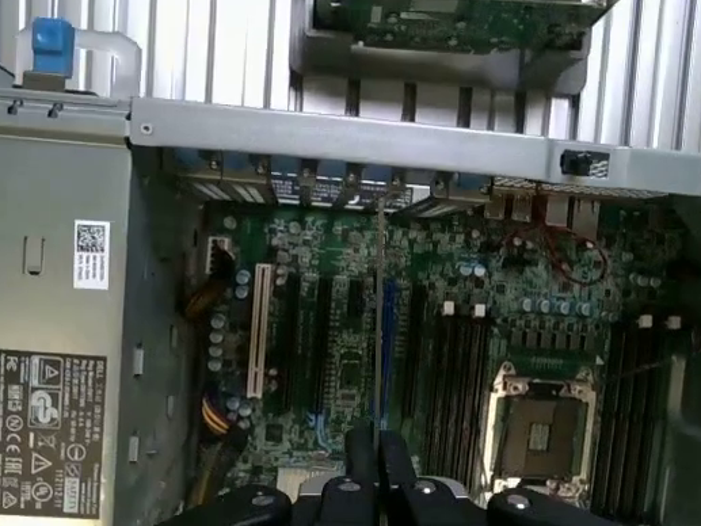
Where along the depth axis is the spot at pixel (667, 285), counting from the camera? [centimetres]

38.1 cm

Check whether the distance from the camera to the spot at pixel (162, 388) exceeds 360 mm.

no

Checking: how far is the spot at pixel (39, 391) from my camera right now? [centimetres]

19.5 cm

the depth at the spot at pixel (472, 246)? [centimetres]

36.5 cm

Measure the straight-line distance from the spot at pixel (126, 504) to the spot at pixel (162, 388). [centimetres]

6.6 cm

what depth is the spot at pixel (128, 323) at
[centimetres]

20.8 cm

